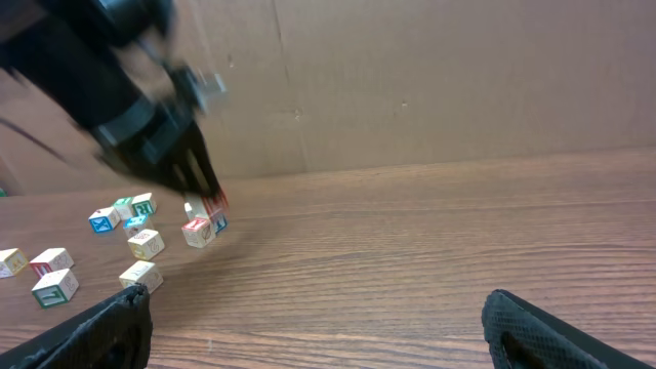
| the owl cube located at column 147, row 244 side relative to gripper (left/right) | left |
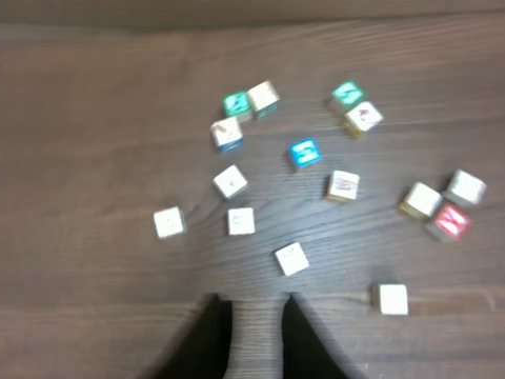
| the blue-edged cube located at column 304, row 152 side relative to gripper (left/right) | right |
